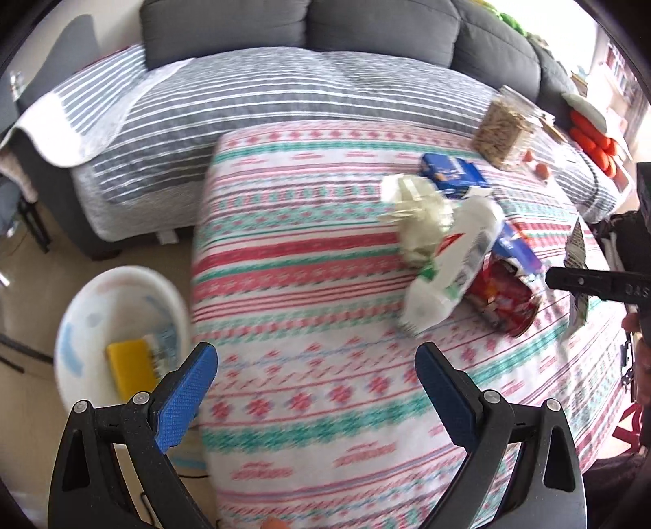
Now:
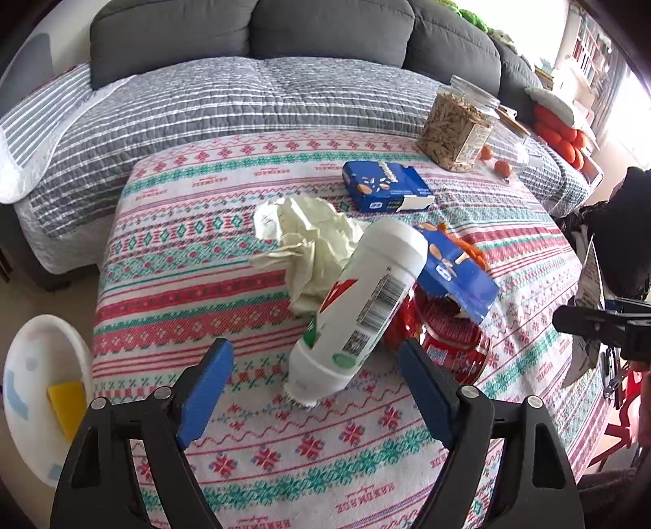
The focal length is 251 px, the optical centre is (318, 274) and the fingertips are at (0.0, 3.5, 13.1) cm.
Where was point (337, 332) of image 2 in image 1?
[448, 271]
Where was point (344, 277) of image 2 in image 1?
[452, 232]
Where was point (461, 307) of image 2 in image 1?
[518, 269]
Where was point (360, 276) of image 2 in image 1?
[466, 231]
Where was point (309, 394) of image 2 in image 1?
[425, 320]
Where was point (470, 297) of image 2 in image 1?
[523, 264]
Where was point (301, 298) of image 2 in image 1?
[413, 250]
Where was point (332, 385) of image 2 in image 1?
[442, 312]
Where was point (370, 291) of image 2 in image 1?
[470, 242]
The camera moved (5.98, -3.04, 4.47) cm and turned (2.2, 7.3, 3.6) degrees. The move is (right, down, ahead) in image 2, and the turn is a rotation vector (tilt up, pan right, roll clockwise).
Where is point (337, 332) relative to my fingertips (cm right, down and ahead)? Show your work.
Match in image 1: (448, 271)
Lens distortion: too large to triangulate
Depth: about 11.7 cm
Right of the camera = (x - centre x) * depth / focal length = (337 - 318) * 11.7 / 251 = 0.9 cm
Down from the camera = (y - centre y) * depth / focal length = (332 - 274) * 11.7 / 251 = 2.7 cm
From the fingertips = (right, down, depth) - fingertips = (0.9, 2.7, 11.7) - (0.0, 3.5, 13.1) = (0.9, -0.8, -1.4) cm
Between the fingers? maybe
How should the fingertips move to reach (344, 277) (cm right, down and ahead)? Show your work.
Match in image 1: (452, 232)
Lens distortion: too large to triangulate
Depth: about 12.5 cm
Right of the camera = (x - centre x) * depth / focal length = (344 - 318) * 12.5 / 251 = 1.3 cm
Down from the camera = (y - centre y) * depth / focal length = (277 - 274) * 12.5 / 251 = 0.1 cm
From the fingertips = (right, down, depth) - fingertips = (1.3, 0.1, 12.5) - (0.0, 3.5, 13.1) = (1.3, -3.4, -0.6) cm
Between the fingers? no
